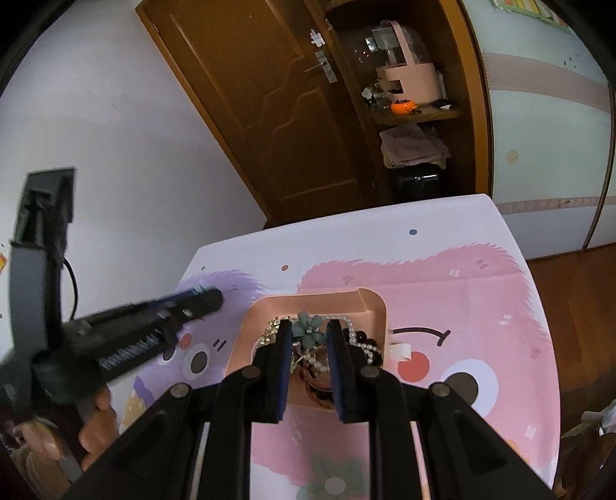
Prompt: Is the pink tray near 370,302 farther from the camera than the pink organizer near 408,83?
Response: nope

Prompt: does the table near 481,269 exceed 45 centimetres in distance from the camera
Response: nope

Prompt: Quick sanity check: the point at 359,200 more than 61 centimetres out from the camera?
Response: yep

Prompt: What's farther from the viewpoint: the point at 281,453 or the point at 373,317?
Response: point at 373,317

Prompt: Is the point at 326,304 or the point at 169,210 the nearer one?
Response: point at 326,304

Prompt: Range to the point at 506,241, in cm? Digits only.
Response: 24.6

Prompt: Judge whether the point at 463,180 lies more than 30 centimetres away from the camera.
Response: yep

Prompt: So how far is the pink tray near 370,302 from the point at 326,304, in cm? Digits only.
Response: 5.2

